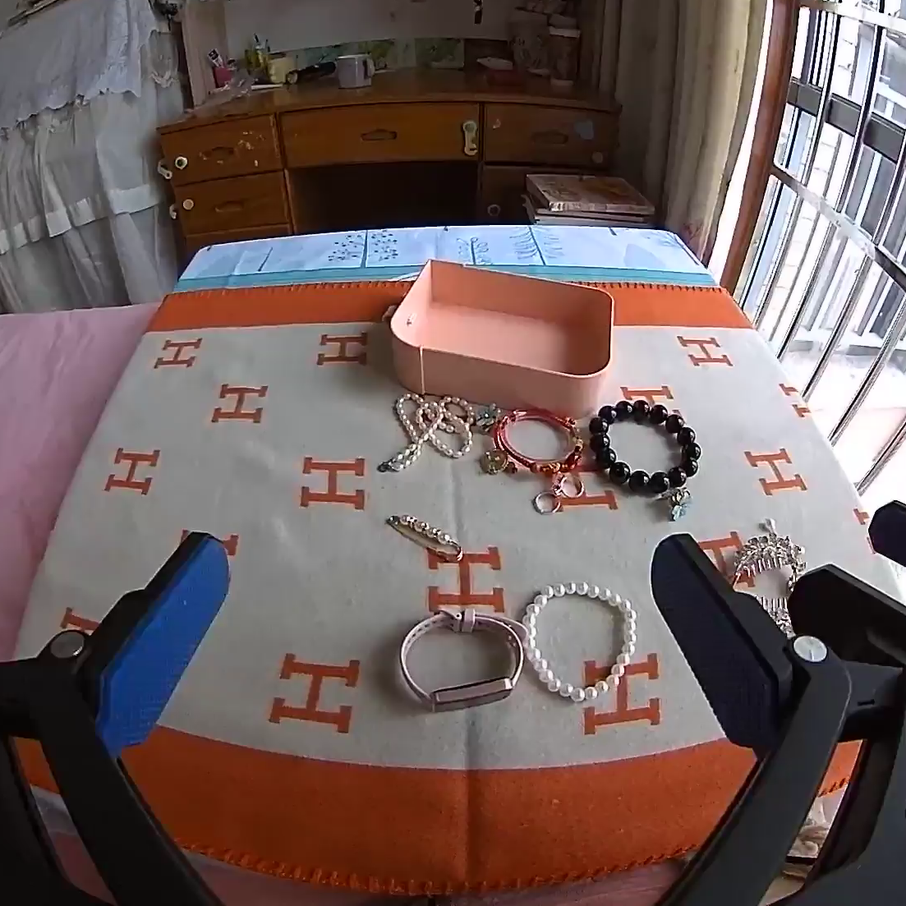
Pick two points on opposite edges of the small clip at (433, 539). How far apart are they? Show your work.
Actual size ≈ 4.8 cm
Endpoints: (394, 515), (462, 557)
Apparent size = √((462 − 394)² + (557 − 515)²) = 80 px
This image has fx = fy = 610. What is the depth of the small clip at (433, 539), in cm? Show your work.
Distance = focal length × actual size ÷ apparent size = 610 × 4.8 ÷ 80 = 36.6 cm
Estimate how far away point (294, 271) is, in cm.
55.7
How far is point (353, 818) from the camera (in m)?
0.233
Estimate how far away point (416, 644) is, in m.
0.297
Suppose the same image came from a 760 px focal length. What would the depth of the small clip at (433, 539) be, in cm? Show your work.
Distance = focal length × actual size ÷ apparent size = 760 × 4.8 ÷ 80 = 45.6 cm
